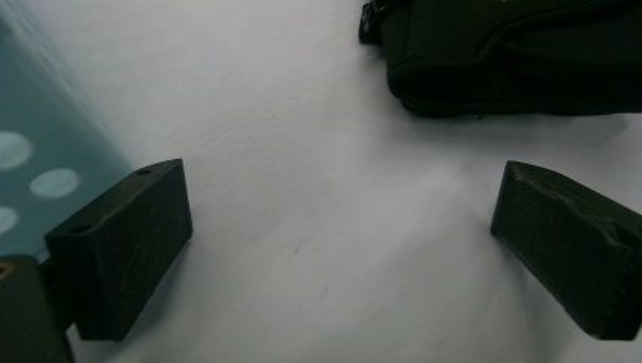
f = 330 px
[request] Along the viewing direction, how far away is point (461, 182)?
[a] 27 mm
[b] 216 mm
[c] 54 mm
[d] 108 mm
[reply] [d]
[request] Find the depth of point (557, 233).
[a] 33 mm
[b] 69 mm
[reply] [b]
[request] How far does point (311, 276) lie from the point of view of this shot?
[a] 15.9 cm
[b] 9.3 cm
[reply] [b]
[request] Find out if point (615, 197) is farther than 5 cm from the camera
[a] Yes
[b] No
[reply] [a]
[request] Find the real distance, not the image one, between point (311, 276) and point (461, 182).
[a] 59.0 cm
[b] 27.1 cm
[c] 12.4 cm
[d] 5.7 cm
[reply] [d]
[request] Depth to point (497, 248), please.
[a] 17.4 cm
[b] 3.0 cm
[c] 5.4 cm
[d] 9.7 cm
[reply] [d]
